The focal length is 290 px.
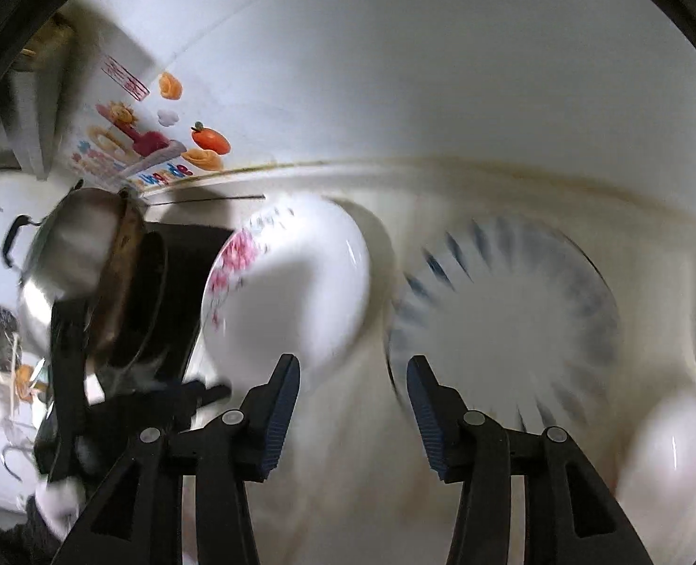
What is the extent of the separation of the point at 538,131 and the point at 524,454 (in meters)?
0.200

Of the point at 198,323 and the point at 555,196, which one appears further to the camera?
the point at 198,323

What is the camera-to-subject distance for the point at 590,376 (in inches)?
5.91

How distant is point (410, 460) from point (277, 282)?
8.42 inches

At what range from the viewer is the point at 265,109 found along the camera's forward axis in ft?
0.742

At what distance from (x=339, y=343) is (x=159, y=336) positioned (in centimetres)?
26.6

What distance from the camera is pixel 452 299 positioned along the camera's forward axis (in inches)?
8.61

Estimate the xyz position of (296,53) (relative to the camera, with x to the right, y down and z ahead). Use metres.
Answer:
(-0.037, -0.165, 0.157)

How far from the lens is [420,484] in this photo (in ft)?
0.574

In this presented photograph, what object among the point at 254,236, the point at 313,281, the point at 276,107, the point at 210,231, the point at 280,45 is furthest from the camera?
the point at 210,231

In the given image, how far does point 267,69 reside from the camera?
6.96 inches

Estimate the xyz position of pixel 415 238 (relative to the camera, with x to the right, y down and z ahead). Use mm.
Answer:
(60, -39, 251)

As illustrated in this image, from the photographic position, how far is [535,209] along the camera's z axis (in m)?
0.207

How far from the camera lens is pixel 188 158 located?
34.9cm

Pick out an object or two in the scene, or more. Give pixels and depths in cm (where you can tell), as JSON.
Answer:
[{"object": "steel pot", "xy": [63, 270]}, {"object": "white wall", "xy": [448, 87], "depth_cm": 15.2}]

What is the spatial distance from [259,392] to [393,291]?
0.172 meters

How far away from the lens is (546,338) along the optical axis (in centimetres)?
17.6
